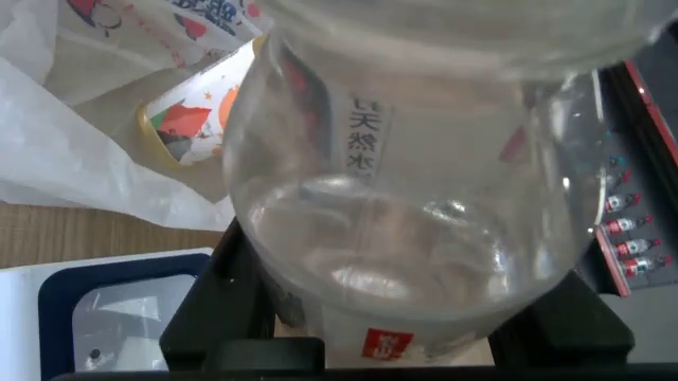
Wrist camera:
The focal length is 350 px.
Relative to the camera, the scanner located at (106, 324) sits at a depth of 15.9 centimeters.
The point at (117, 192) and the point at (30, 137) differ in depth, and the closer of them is the point at (30, 137).
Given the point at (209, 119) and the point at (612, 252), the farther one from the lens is the point at (612, 252).
